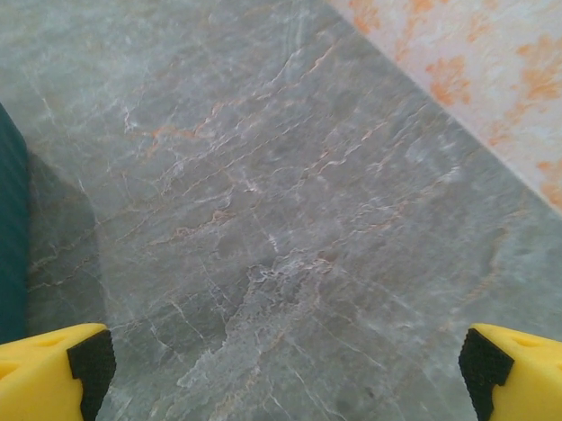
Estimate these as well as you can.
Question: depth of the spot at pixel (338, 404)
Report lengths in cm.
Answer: 16.0 centimeters

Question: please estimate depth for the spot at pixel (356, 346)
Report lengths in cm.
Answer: 17.4 centimeters

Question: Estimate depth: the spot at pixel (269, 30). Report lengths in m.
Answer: 0.323 meters

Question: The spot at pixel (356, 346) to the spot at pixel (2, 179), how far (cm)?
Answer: 19.5 centimeters

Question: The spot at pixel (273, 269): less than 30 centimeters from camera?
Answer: yes

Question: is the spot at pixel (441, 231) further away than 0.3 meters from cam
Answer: no

